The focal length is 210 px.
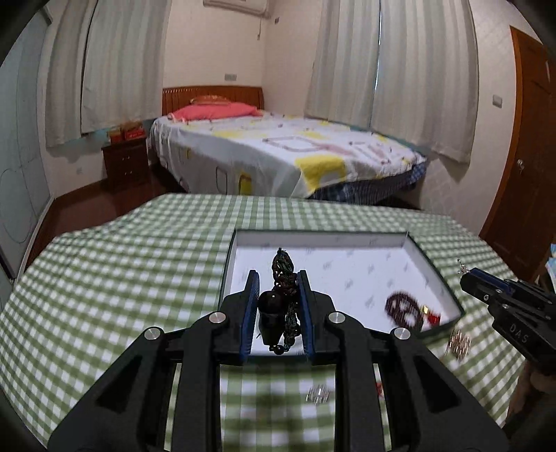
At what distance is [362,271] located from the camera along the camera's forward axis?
0.32 metres

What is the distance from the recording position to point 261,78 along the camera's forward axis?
248.4 centimetres

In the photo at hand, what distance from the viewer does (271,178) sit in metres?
0.64

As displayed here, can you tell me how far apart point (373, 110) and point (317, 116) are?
0.63 metres

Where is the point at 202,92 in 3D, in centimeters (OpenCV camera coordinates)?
(-88.5, -153.5, 204.0)

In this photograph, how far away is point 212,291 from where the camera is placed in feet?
0.89

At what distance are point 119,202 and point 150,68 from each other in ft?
4.58

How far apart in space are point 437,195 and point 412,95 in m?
0.84

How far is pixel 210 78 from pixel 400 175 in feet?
7.67

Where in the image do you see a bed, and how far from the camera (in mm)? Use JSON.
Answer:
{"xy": [285, 153], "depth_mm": 639}

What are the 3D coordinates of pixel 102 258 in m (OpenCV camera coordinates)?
(-0.318, 0.061, 0.288)

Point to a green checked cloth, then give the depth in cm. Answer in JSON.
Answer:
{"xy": [122, 278], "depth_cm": 26.2}

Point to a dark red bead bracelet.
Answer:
[403,308]

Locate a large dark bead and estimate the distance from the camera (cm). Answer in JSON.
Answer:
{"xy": [275, 306], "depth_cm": 10.3}

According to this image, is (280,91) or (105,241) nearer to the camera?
(105,241)

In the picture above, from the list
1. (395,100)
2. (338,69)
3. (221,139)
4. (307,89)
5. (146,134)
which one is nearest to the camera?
(221,139)

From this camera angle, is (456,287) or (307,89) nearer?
(456,287)

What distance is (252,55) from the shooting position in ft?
7.26

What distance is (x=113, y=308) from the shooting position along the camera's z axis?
0.21m

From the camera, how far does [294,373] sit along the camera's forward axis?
0.604 ft

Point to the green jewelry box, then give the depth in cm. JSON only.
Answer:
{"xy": [446, 291], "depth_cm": 24.7}

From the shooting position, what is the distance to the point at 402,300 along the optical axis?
264mm
